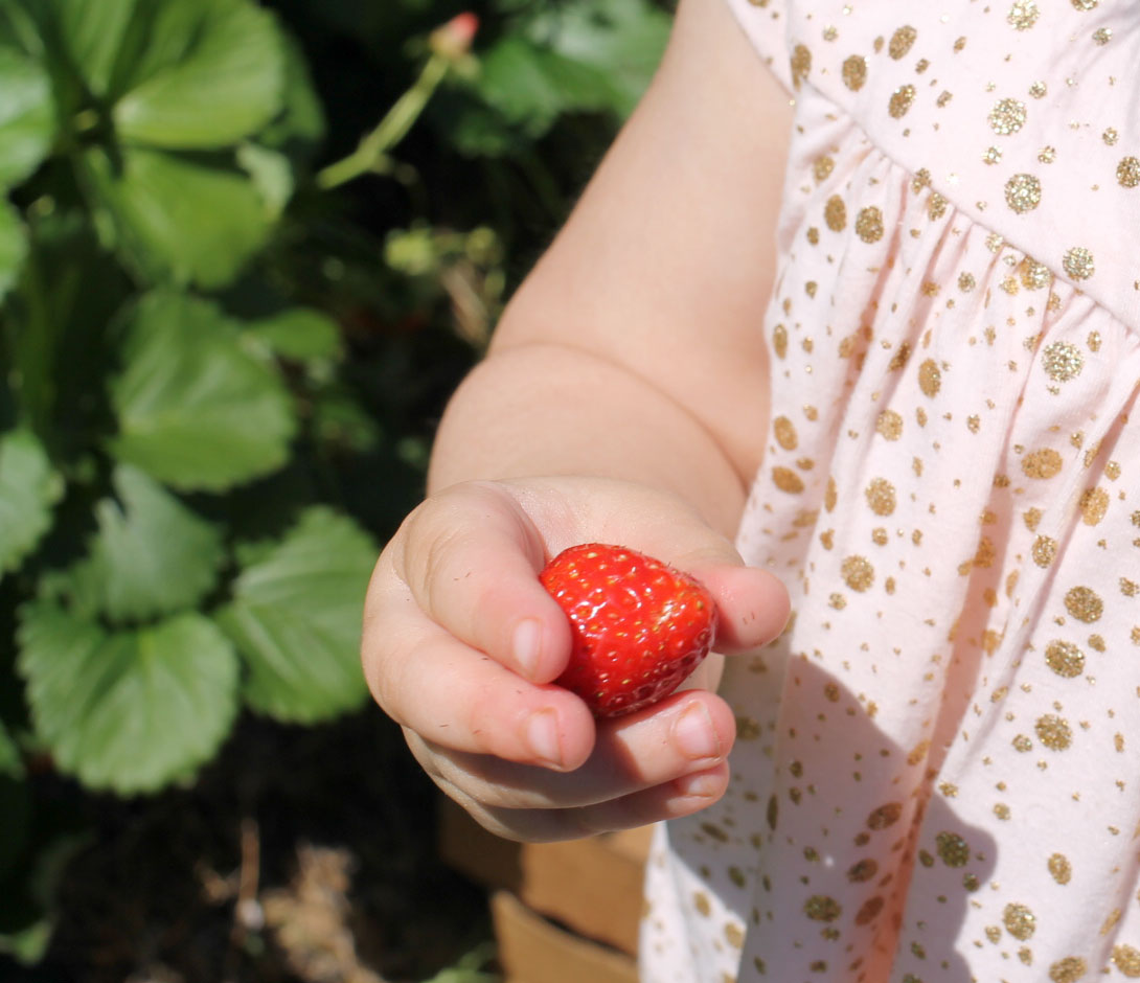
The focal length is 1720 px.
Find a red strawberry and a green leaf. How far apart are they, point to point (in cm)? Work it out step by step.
Red strawberry: at (629, 625), depth ~ 25.2 cm
Green leaf: at (128, 695), depth ~ 41.5 cm
Difference across the image ~ 11.9 cm
Depth difference = 41.5 - 25.2 = 16.3 cm
Total distance = sqrt(difference across the image**2 + depth difference**2) = sqrt(11.9**2 + 16.3**2) = 20.2 cm
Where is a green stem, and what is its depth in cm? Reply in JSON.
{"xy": [387, 130], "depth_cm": 52.8}
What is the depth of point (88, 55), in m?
0.419
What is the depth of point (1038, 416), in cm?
26.5
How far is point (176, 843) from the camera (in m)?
0.605
